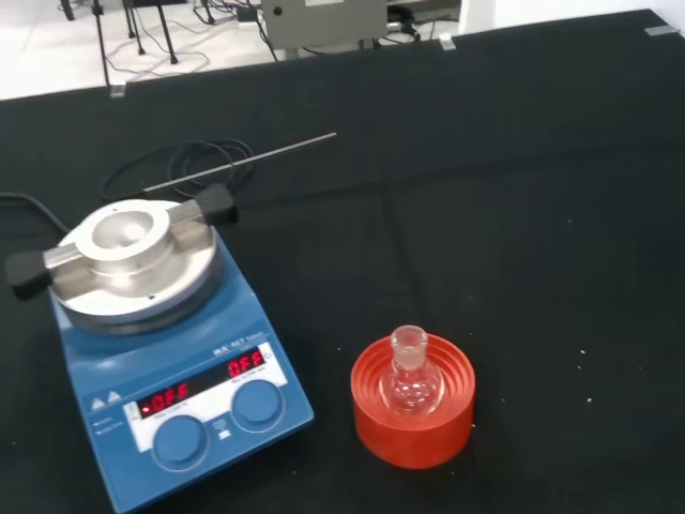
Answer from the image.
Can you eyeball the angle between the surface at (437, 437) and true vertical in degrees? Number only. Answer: 4
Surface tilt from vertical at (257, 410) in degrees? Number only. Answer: 80
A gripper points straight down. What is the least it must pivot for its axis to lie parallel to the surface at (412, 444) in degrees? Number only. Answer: 3
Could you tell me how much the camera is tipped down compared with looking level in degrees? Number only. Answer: 43
